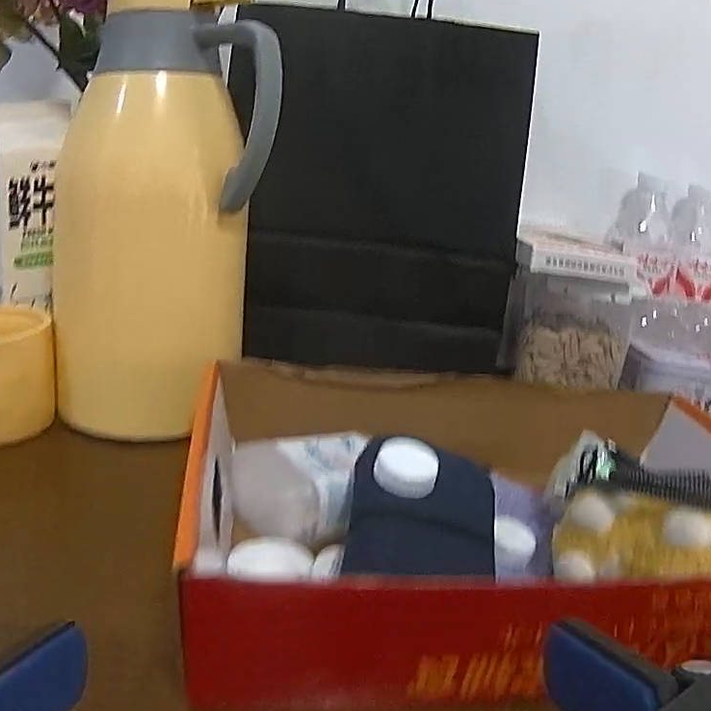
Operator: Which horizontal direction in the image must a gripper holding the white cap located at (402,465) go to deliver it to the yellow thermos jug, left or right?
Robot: Left
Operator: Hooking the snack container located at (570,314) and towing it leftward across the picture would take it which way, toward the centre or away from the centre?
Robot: Toward the centre
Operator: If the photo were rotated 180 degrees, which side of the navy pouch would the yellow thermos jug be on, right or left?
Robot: Right
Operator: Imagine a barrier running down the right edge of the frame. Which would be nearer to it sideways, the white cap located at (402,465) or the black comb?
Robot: The black comb
